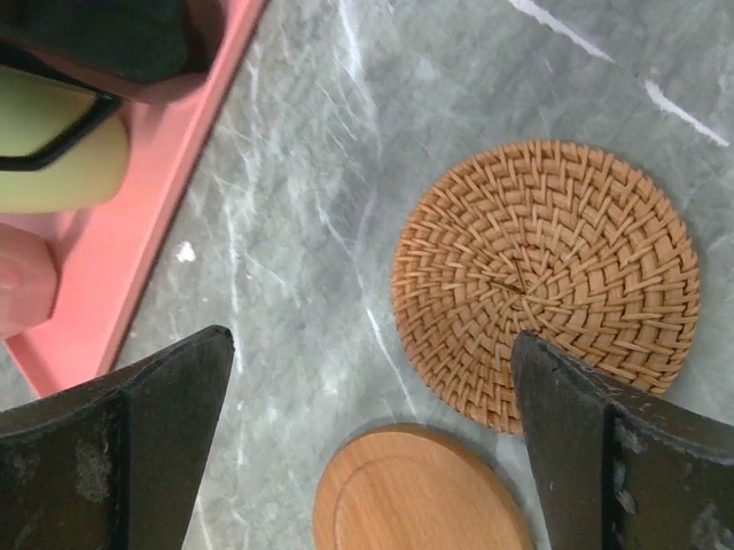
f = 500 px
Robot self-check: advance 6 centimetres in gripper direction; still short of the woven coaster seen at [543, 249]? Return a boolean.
false
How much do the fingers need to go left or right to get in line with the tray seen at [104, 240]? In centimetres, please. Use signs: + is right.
-16.0
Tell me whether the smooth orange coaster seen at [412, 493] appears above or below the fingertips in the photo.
below
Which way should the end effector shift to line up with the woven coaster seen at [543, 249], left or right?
right
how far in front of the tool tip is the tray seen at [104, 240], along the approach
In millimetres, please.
115
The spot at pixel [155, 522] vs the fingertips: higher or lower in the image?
lower
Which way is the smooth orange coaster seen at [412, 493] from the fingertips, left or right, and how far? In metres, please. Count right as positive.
0.015
